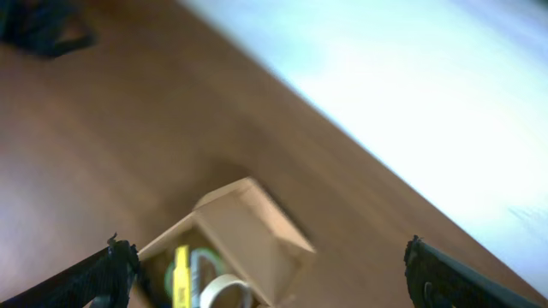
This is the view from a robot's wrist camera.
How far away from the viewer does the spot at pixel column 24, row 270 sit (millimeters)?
453mm
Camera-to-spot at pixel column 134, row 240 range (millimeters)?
506mm
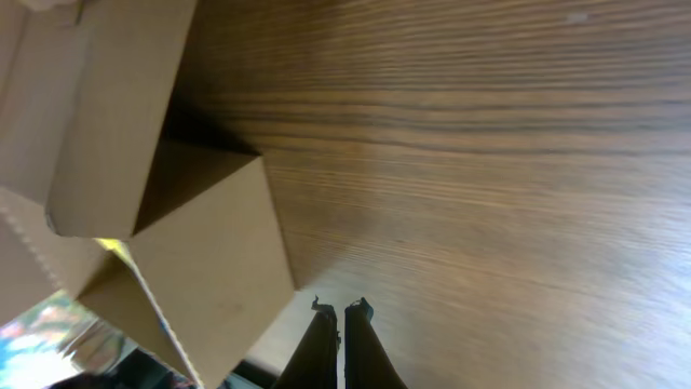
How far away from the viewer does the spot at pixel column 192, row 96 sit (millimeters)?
241mm
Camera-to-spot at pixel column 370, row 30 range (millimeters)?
157mm
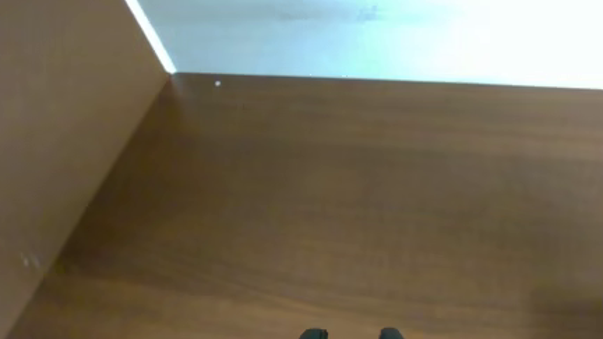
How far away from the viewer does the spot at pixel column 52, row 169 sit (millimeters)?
677mm
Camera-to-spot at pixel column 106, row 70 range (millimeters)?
762mm
